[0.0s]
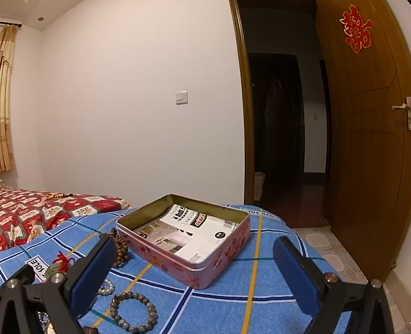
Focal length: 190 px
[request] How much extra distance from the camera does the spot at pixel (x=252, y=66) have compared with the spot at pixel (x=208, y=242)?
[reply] 224cm more distance.
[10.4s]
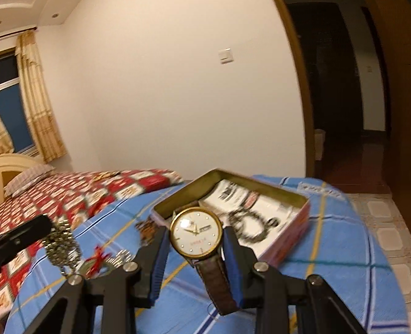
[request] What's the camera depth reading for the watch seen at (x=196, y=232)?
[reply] I'd estimate 11cm.
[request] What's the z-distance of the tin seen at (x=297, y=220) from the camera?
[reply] Close to 19cm.
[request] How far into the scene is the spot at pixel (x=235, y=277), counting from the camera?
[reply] Somewhere near 7cm.
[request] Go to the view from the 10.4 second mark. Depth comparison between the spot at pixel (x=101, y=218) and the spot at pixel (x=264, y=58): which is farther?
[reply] That would be the spot at pixel (x=264, y=58).
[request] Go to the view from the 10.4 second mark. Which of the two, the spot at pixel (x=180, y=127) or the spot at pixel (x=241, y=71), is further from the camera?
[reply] The spot at pixel (x=180, y=127) sits farther back.
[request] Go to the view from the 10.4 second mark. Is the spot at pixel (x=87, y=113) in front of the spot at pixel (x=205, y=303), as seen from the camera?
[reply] no
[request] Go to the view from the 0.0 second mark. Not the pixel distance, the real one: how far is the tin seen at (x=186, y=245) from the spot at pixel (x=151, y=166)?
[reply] Estimated: 121cm.
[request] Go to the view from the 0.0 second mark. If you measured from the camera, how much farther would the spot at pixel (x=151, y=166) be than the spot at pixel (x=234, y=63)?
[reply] Estimated 24cm.
